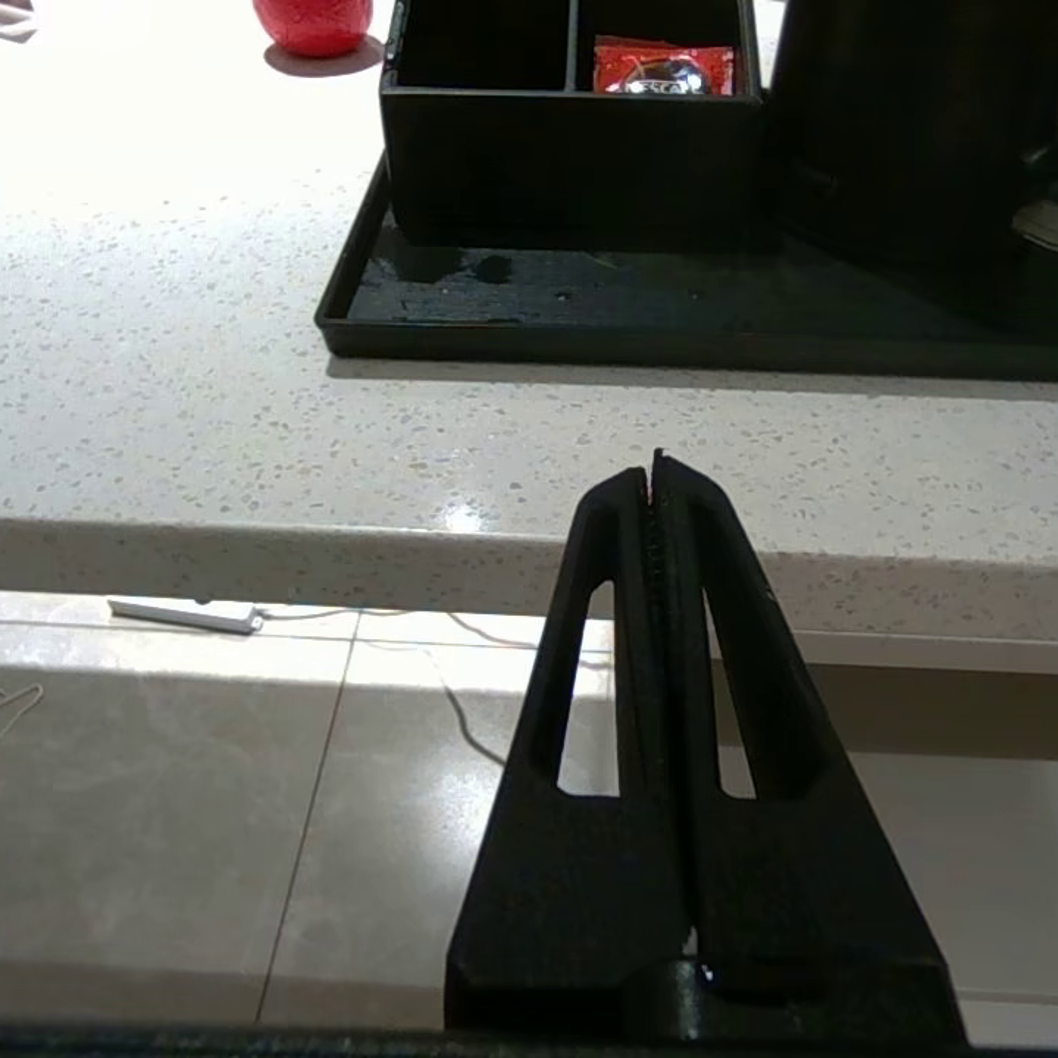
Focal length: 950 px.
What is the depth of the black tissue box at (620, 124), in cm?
39.7
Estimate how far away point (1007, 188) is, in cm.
39.0
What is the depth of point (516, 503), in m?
0.31
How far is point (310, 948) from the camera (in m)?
1.06
